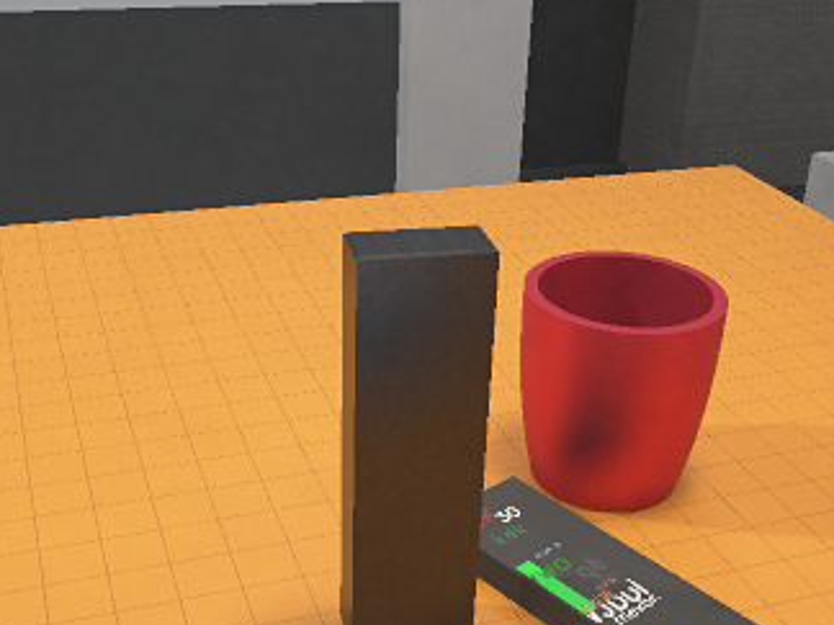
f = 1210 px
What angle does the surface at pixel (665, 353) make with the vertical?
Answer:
About 1°.
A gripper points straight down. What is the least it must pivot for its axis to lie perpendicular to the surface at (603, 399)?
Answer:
About 87°.
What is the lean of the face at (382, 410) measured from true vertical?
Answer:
About 0°.
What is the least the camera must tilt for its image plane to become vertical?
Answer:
About 25°.
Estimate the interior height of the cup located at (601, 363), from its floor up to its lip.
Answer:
About 6.1cm.
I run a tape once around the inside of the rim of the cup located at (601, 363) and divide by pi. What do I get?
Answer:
About 5.3cm.
